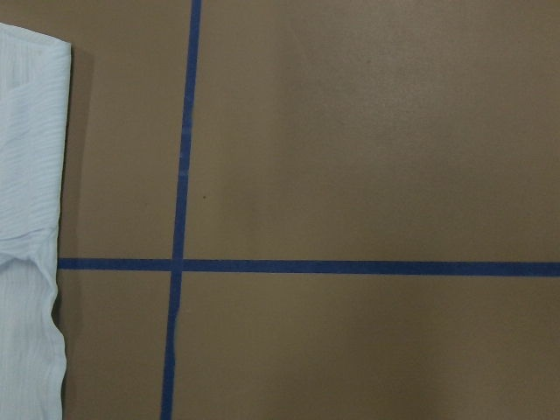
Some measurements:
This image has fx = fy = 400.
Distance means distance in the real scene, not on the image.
The spot at (x=292, y=259) and the spot at (x=311, y=223) sit about 3.2 centimetres from each other.
Of the spot at (x=147, y=65) and the spot at (x=386, y=191), the lower depth value goes to the spot at (x=386, y=191).
The distance of the spot at (x=81, y=48) from the spot at (x=3, y=133) is about 11.3 centimetres.
Seen from the camera, of the spot at (x=291, y=363) and the spot at (x=81, y=48) the further one is the spot at (x=81, y=48).
Between the spot at (x=311, y=223) and the spot at (x=3, y=133), the one lying at greater depth is the spot at (x=3, y=133).
In this image, the depth of the spot at (x=292, y=259) is roughly 31.6 centimetres.
